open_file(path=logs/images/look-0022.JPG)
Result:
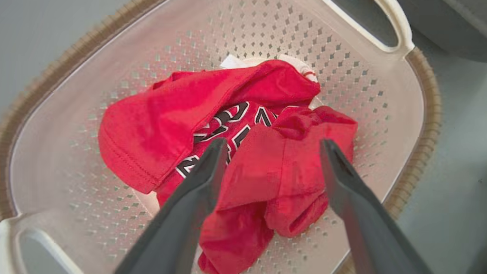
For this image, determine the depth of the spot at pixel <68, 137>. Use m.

0.189

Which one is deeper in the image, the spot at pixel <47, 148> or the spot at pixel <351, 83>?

spot at pixel <351, 83>

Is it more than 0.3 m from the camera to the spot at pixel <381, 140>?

no

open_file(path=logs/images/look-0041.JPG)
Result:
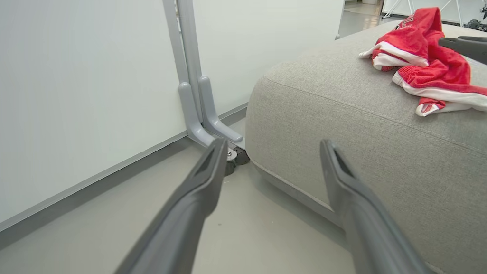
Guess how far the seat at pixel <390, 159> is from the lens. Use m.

0.336

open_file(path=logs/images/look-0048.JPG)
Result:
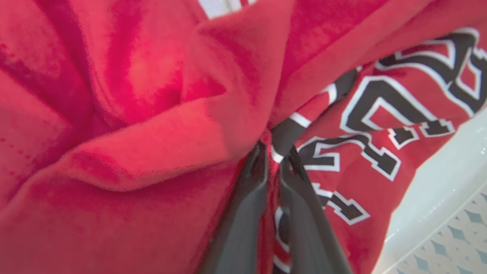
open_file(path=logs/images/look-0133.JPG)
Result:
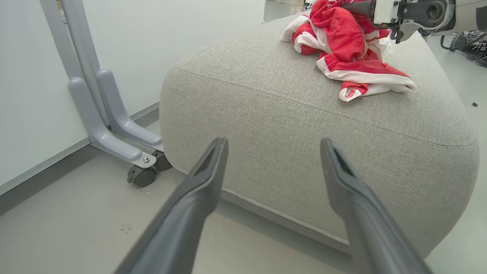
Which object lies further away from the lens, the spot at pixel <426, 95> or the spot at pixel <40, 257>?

spot at pixel <40, 257>

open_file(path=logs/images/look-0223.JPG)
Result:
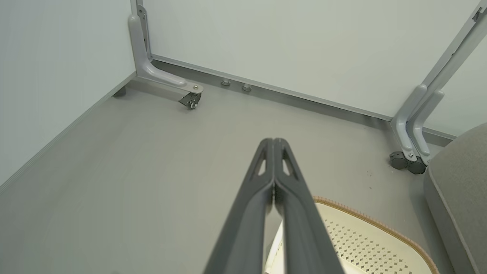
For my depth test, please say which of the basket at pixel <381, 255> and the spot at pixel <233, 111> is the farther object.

spot at pixel <233, 111>

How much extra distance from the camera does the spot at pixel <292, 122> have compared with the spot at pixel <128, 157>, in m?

0.199

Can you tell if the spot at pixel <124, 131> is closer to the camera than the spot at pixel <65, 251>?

no

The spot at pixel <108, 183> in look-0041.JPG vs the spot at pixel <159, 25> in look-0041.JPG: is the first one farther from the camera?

yes

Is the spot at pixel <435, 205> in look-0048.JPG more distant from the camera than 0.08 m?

yes

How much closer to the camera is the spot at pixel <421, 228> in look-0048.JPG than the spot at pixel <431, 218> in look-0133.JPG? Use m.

0.160

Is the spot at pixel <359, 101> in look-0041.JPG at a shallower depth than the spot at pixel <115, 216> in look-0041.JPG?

yes

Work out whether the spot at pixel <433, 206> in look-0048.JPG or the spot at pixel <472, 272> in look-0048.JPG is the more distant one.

spot at pixel <433, 206> in look-0048.JPG

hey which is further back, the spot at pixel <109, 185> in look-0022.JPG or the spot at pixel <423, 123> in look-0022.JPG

spot at pixel <109, 185> in look-0022.JPG

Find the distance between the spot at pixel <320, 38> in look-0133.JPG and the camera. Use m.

0.376

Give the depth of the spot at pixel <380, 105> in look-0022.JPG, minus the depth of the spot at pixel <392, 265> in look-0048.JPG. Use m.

0.079

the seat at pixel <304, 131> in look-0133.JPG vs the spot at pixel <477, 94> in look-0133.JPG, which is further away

spot at pixel <477, 94> in look-0133.JPG

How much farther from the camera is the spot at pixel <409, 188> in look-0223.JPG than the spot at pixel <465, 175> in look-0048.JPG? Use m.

0.571

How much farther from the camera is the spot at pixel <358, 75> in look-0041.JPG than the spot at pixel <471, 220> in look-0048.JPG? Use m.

0.295

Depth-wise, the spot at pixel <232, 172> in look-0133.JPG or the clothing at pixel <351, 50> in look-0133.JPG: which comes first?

clothing at pixel <351, 50> in look-0133.JPG

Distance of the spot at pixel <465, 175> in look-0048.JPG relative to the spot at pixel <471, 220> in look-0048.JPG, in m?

0.028

